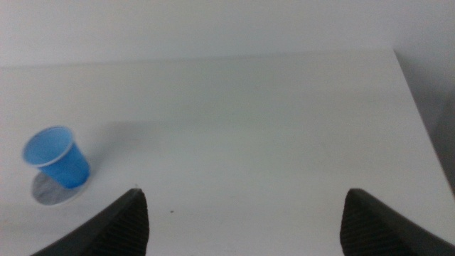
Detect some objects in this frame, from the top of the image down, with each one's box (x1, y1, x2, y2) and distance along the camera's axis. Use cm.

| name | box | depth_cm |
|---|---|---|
| blue plastic cup | [23, 127, 90, 188] | 46.0 |
| round gray coaster | [31, 172, 87, 206] | 48.8 |

